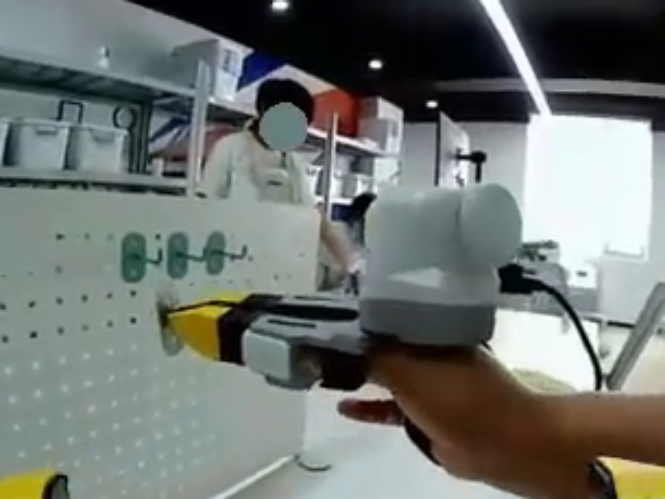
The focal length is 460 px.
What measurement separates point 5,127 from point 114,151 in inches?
25.07

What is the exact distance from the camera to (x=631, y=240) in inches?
188.22

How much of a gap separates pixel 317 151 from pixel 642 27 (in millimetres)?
3198

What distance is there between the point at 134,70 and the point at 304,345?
321.8 centimetres

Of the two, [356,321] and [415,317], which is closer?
[415,317]

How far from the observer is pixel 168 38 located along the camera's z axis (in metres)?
3.049

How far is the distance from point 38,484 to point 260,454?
1.785 feet

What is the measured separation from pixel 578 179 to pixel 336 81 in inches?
125.20

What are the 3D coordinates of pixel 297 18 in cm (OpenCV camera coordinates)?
(-31.3, -214.2, 388.9)

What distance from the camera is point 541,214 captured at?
5304mm

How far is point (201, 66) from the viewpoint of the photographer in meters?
2.620

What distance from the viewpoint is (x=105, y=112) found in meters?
2.714

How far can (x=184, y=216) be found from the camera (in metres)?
0.434

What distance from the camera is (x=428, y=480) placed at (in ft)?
1.937

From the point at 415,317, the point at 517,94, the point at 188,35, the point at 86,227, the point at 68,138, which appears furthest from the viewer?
the point at 517,94

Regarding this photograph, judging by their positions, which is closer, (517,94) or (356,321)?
(356,321)

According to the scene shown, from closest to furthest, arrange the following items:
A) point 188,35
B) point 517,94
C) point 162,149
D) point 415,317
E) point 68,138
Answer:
point 415,317 → point 68,138 → point 162,149 → point 188,35 → point 517,94

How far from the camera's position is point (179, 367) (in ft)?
1.461

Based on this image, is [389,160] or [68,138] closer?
[68,138]

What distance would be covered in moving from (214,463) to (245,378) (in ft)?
0.371

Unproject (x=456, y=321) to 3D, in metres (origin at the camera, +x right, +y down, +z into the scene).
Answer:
(0.055, 0.032, 0.197)

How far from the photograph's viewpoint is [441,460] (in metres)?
0.218

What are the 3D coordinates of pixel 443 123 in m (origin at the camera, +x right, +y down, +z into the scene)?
(0.528, -0.600, 2.090)
